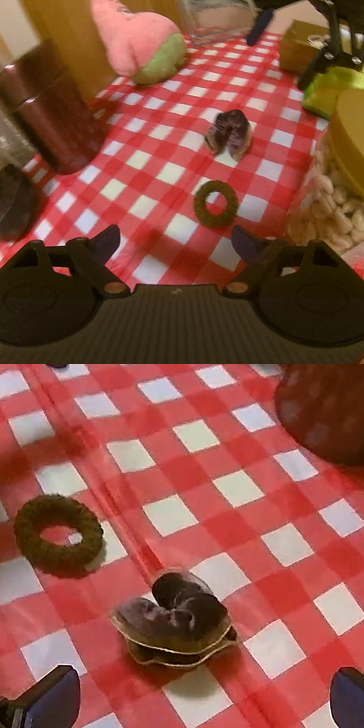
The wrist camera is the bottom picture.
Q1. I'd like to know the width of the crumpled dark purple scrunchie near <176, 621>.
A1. 5.5 cm

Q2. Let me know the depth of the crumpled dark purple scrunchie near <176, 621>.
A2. Around 23.7 cm.

